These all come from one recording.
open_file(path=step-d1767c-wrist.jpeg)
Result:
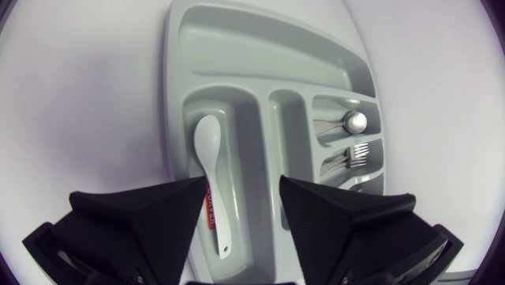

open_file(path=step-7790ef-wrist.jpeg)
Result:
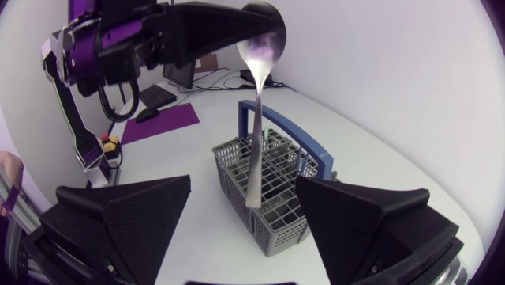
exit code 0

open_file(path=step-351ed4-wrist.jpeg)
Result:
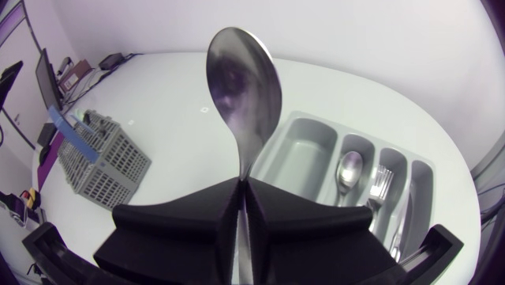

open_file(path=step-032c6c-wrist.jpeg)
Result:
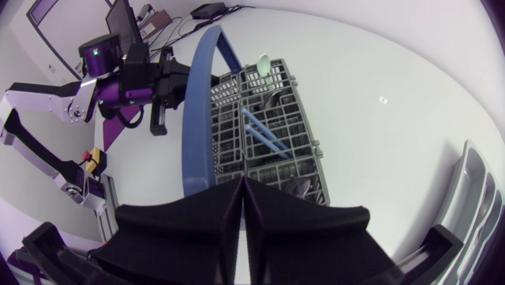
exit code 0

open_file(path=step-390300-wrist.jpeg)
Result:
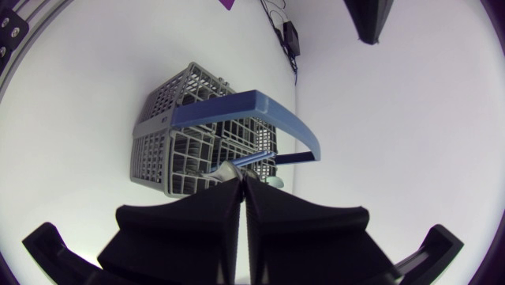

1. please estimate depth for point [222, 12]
In camera coordinates, point [222, 12] has a depth of 0.455 m.
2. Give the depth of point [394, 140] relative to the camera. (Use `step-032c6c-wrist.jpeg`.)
The scene depth at point [394, 140] is 0.237 m.
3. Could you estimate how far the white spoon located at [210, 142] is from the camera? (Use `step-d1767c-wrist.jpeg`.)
The estimated depth of the white spoon located at [210, 142] from the camera is 0.143 m.
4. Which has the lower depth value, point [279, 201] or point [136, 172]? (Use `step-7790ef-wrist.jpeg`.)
Between point [279, 201] and point [136, 172], the one more in the foreground is point [279, 201].
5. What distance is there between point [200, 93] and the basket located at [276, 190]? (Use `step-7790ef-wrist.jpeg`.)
Measured point to point, point [200, 93] and the basket located at [276, 190] are 0.864 m apart.
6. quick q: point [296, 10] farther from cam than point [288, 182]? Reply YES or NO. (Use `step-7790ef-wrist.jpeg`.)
YES
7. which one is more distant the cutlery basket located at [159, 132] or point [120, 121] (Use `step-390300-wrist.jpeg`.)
Given the cutlery basket located at [159, 132] and point [120, 121], the farther one from the lens is point [120, 121].
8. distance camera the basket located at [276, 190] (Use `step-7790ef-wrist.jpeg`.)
Seen from the camera, the basket located at [276, 190] lies at a depth of 0.266 m.
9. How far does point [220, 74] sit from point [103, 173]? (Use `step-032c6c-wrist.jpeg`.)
Measured in 3D, the distance from point [103, 173] to point [220, 74] is 0.526 m.
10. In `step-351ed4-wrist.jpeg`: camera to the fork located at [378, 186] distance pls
The distance from the camera to the fork located at [378, 186] is 0.218 m.
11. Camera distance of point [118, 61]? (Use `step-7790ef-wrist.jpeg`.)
The z-distance from the camera to point [118, 61] is 0.064 m.
